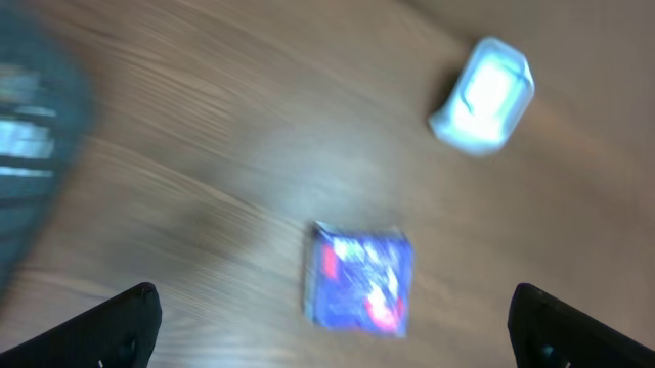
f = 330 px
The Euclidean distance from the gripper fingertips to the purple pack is 0.332 meters.
